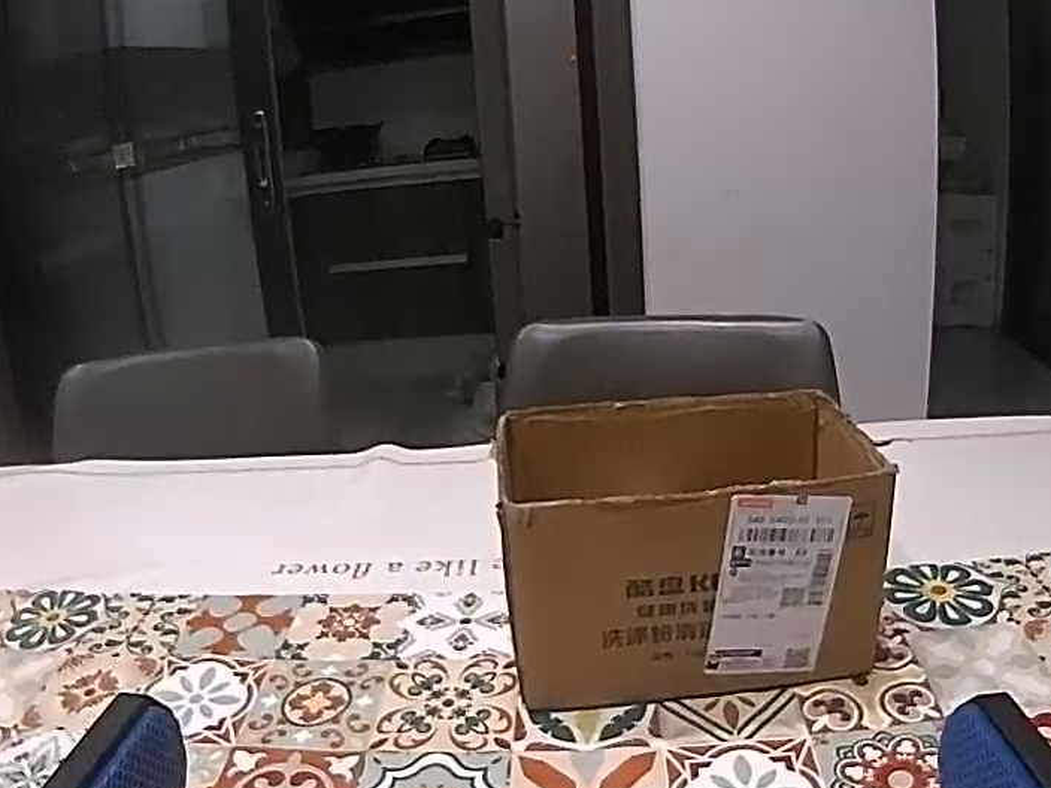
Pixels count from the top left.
Of the two objects, the cardboard box at x=626, y=506 and the white shipping label, the one that is longer in reality is the cardboard box.
Going from the cardboard box at x=626, y=506 to the white shipping label at x=783, y=546 in camera left/right, up/down and forward/back terms: 9.4 centimetres to the right, 2.6 centimetres down and 1.7 centimetres forward.
